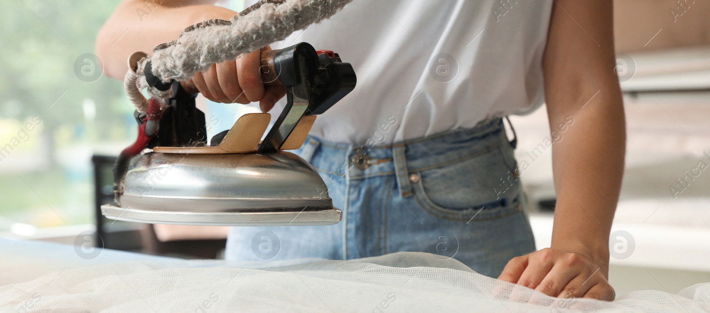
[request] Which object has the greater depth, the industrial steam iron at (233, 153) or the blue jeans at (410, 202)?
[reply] the blue jeans
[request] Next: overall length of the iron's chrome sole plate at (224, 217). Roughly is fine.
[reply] approximately 8 in
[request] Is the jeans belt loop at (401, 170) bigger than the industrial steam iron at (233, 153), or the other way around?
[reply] the industrial steam iron
